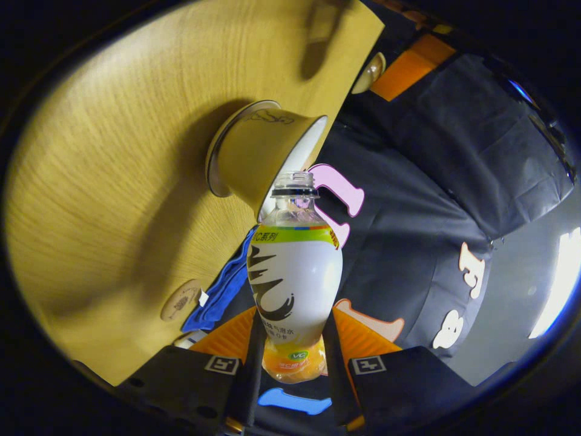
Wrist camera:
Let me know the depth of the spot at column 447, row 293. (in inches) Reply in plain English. From the viewpoint of this photo, the spot at column 447, row 293 is 19.9 inches away.
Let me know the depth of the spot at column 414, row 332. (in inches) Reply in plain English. From the viewpoint of this photo, the spot at column 414, row 332 is 16.4 inches away.
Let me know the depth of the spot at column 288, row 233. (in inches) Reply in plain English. From the viewpoint of this photo, the spot at column 288, row 233 is 3.7 inches away.
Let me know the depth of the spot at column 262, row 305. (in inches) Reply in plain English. From the viewpoint of this photo, the spot at column 262, row 305 is 3.8 inches away.
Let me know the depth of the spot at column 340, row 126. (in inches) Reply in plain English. From the viewpoint of this photo, the spot at column 340, row 126 is 29.4 inches away.
